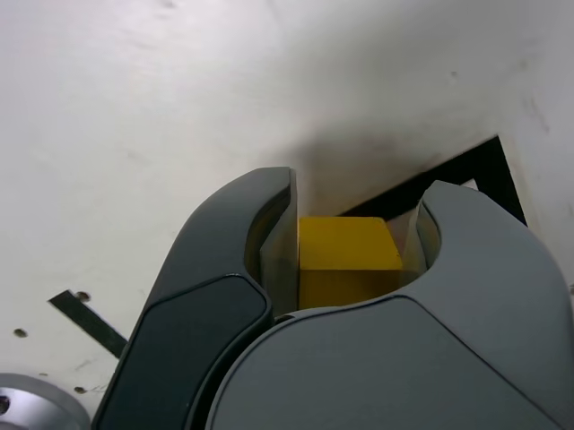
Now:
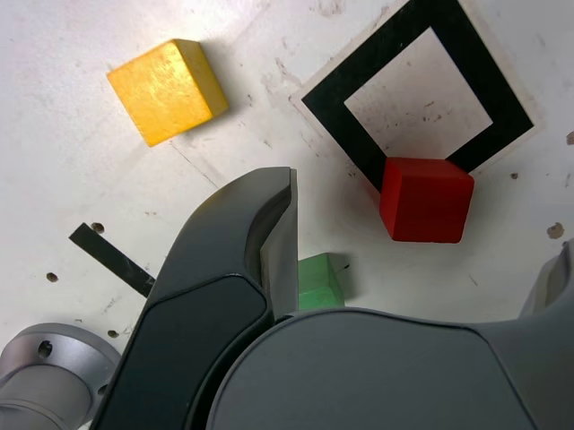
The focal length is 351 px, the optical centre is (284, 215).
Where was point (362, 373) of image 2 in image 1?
on the gripper
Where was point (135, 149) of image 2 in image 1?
[141, 232]
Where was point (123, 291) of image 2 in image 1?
[100, 355]
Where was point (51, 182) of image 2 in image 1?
[37, 247]
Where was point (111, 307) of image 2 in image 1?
[84, 368]
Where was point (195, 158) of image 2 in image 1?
hidden
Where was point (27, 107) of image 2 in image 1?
[21, 172]
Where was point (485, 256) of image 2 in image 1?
hidden
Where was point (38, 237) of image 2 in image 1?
[10, 295]
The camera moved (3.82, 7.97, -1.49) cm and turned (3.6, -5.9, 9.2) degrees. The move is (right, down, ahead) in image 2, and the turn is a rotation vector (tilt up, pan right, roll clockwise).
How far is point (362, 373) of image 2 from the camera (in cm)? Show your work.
Same point in image 1: it moves with the camera, so can't triangulate
Estimated depth: about 5.4 cm
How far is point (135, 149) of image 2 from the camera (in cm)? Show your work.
Same point in image 1: (141, 232)
Lens distortion: small
Corrected for the turn = (141, 232) rotated by (-3.6, 5.9, -9.2) degrees = (187, 272)
Parallax in y = 272 - 149 = 123 px
Pixels from centre = 272 - 215 = 57 px
Depth = (focal length * move down - pixels from centre * move ahead) / parallax = (351 * 7.97 - 57 * (-1.49)) / 123 = (2797.47 - (-84.93)) / 123 = 2882.4 / 123 = 23.4 cm
